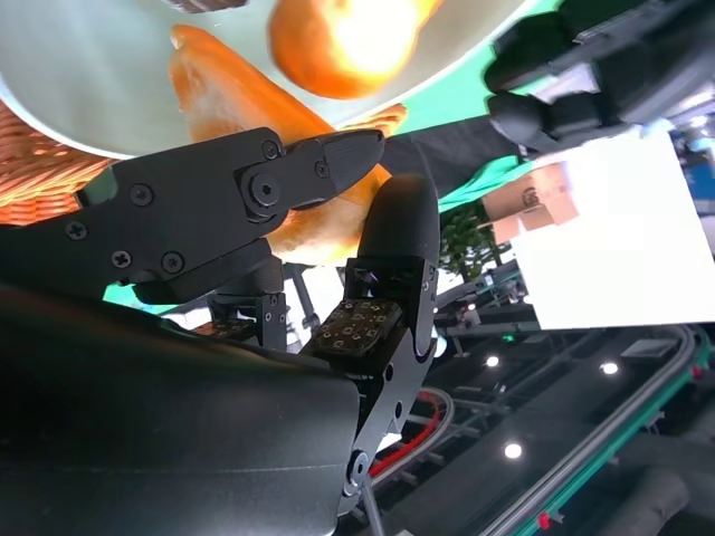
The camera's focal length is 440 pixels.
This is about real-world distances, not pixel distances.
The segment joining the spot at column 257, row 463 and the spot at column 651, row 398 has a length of 4.1 m.
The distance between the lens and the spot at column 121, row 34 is 0.2 m.
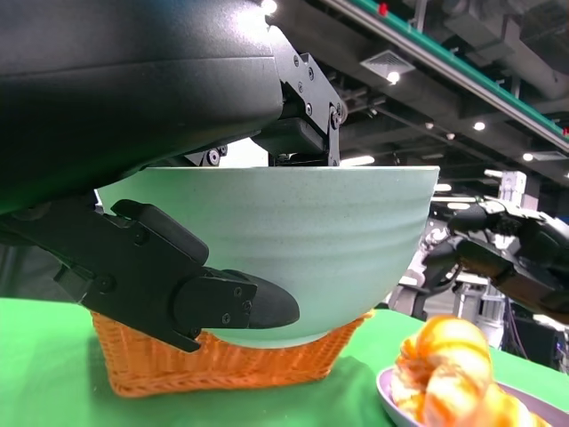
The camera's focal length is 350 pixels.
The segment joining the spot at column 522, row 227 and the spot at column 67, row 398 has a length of 0.4 m.
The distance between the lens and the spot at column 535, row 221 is 0.3 m.
